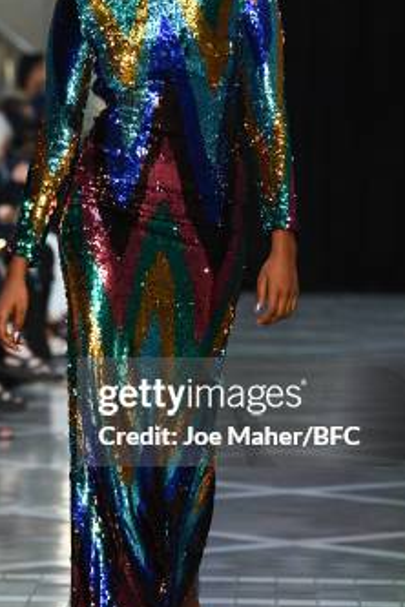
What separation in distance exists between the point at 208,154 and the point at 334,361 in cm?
1031

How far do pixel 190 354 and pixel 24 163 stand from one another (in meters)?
10.0

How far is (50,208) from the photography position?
6039 mm

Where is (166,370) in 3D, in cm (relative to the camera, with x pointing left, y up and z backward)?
(8, -15, -600)

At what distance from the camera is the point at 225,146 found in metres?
6.04

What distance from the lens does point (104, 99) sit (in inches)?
238

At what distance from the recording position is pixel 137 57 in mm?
5974

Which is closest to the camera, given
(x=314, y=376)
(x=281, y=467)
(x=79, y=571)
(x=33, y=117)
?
(x=79, y=571)

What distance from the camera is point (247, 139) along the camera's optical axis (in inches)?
239

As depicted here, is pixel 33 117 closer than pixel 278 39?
No

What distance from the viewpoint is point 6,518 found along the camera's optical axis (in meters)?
9.23

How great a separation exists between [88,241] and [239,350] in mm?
10339

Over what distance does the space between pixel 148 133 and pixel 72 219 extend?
0.25 meters

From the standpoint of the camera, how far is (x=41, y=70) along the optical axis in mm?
18419

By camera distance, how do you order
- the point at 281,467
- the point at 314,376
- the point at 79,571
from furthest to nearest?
the point at 314,376
the point at 281,467
the point at 79,571

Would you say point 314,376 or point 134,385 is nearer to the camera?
point 134,385

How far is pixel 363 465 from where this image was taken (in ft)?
37.3

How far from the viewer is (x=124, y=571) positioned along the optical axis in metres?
5.91

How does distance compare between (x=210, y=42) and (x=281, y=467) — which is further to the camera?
(x=281, y=467)

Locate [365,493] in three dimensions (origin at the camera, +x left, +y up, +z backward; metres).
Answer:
(-0.59, -0.69, -10.15)

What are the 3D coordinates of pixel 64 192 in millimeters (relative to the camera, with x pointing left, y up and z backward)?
(302, 244, -6078)

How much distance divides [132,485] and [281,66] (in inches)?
38.2

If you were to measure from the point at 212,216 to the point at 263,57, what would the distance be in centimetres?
36
